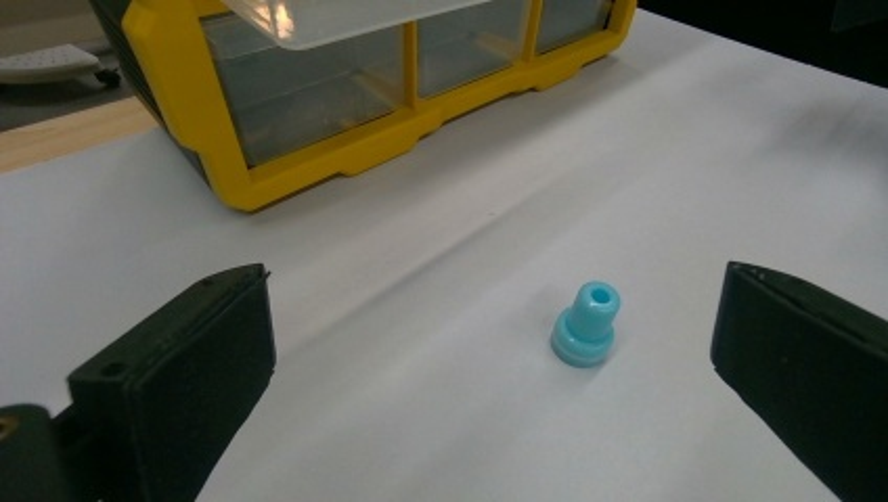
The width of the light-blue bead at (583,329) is two centimetres.
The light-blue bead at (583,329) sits nineteen centimetres from the camera.
